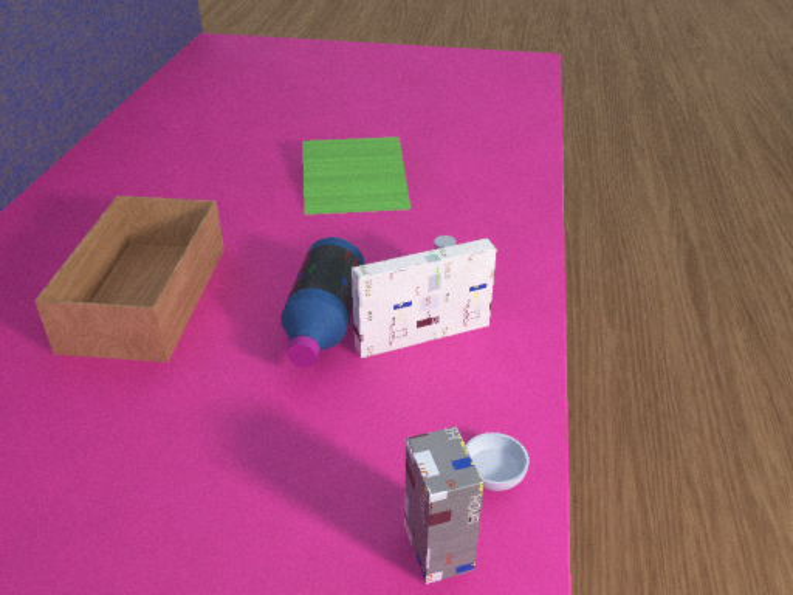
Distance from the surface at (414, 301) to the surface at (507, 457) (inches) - 7.4 in
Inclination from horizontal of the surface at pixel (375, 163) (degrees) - 11°
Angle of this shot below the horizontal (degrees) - 37°
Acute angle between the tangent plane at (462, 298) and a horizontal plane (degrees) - 90°
